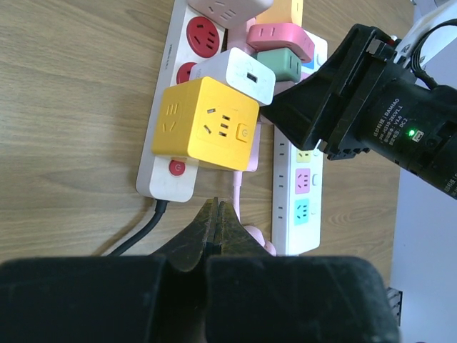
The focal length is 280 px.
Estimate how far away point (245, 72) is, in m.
0.223
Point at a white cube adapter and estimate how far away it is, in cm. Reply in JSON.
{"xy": [233, 68], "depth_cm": 21.4}
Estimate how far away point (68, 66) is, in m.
0.216
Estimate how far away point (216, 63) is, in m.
0.221
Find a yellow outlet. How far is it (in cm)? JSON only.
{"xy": [207, 121], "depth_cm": 19.8}
